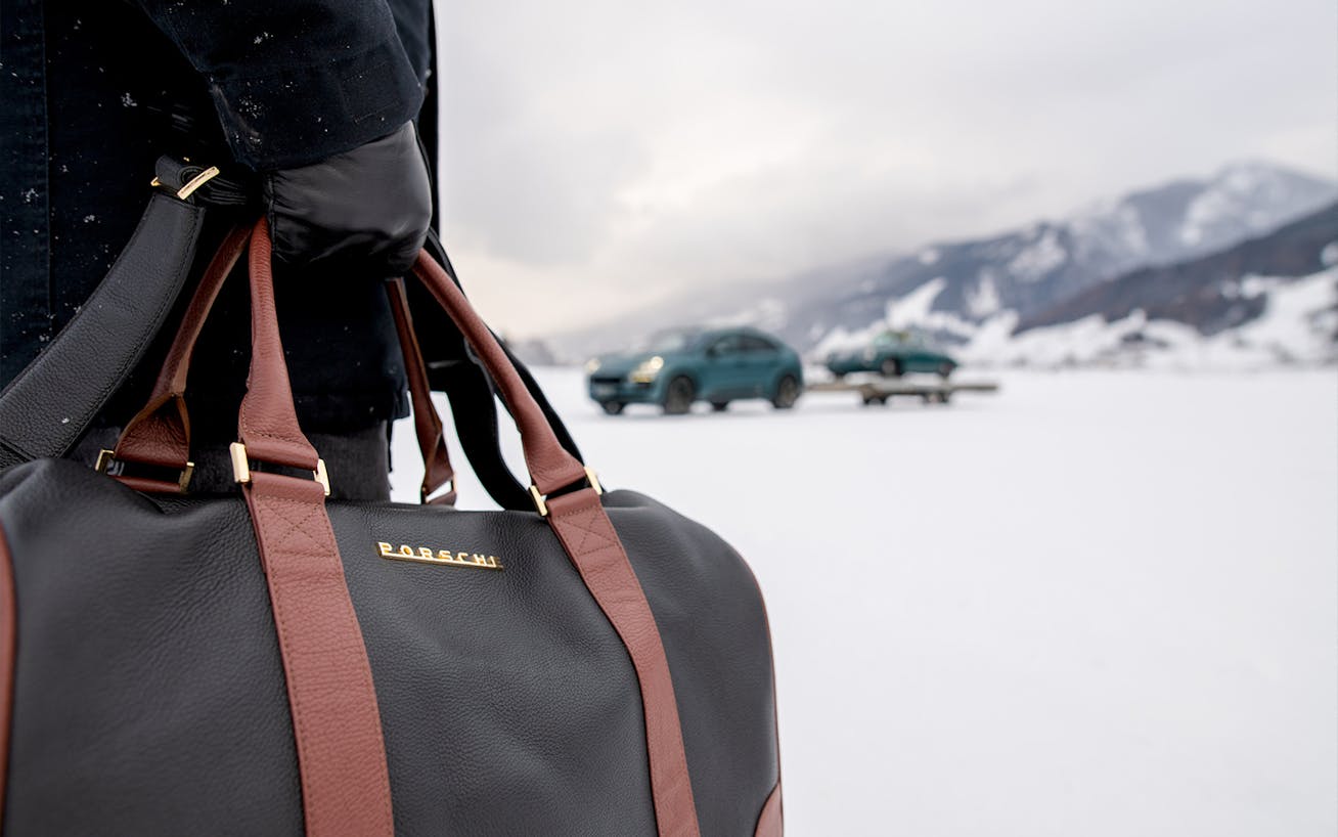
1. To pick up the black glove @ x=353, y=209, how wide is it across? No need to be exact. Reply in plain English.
Maybe 10 centimetres.
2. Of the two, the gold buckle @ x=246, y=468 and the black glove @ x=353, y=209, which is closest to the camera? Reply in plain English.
The closer one is the gold buckle.
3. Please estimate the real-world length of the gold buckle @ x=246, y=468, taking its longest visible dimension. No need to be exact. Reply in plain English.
Roughly 5 centimetres at its longest.
